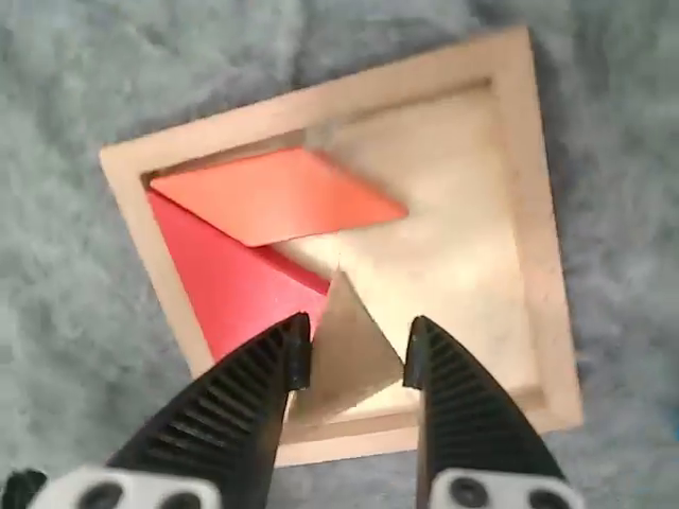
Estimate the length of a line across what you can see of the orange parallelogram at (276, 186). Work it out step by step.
Physical size ≈ 2.6 cm
Edges: (270, 153), (286, 239)
Size in pixels = √((286 - 270)² + (239 - 153)²) = 87 px
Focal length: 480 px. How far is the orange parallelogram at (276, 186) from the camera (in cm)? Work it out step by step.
Distance from the camera = focal length × physical size / size in pixels = 480 × 2.6 / 87 = 14.3 cm
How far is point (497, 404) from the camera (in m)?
0.094
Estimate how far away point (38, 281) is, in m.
0.173
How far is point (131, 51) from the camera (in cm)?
14.0
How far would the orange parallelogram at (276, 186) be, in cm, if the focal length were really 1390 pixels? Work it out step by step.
Distance from the camera = focal length × physical size / size in pixels = 1390 × 2.6 / 87 = 41.5 cm
